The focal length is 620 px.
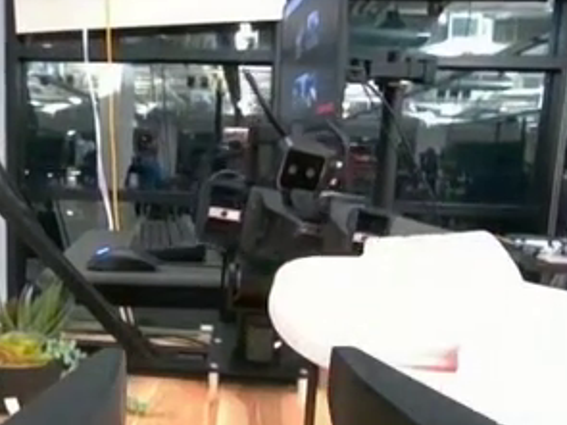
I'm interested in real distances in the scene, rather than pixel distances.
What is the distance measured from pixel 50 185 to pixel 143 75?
3.072 feet

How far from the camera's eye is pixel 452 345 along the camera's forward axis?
0.32 meters

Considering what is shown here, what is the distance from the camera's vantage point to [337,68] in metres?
1.17

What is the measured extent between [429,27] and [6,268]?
3576 millimetres

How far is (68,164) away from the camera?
3.94 metres

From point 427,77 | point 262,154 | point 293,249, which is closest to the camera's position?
point 293,249

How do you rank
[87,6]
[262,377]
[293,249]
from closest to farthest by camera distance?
1. [293,249]
2. [262,377]
3. [87,6]

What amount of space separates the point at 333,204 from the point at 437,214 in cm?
343.8

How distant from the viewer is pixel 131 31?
12.311 ft

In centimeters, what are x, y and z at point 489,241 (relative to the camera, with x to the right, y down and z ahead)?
(11.5, 1.8, 38.1)

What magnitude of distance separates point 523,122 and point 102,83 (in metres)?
2.52

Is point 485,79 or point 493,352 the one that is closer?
point 493,352

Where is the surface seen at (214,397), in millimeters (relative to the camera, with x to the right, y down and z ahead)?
(-80, 212, 702)

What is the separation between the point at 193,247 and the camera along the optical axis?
1.23m

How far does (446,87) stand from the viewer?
3978 millimetres

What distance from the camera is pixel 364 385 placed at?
91mm

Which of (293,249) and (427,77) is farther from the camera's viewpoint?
(427,77)

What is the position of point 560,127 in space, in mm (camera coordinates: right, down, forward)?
(1567, -474, 3973)

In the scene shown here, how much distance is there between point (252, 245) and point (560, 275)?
231.6cm

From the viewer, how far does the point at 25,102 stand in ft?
12.63

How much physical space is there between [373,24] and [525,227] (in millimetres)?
1491

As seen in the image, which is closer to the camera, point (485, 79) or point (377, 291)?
point (377, 291)

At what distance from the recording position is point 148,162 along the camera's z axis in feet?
12.57
